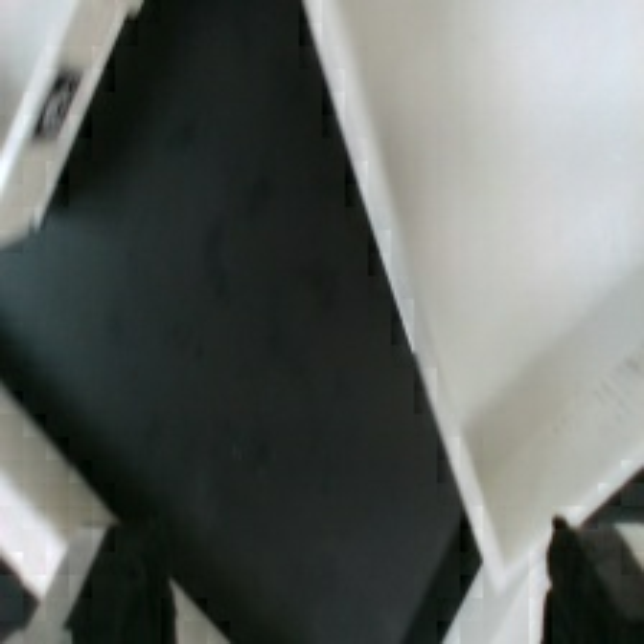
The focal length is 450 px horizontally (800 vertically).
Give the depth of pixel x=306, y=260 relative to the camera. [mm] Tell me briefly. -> The depth is 233 mm.
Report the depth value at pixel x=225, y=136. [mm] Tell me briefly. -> Depth: 224 mm.
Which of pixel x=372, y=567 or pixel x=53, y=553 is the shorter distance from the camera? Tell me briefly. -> It's pixel x=53, y=553.
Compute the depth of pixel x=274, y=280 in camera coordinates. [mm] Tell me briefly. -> About 234 mm.
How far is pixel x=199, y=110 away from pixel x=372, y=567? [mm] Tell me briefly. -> roughly 167 mm
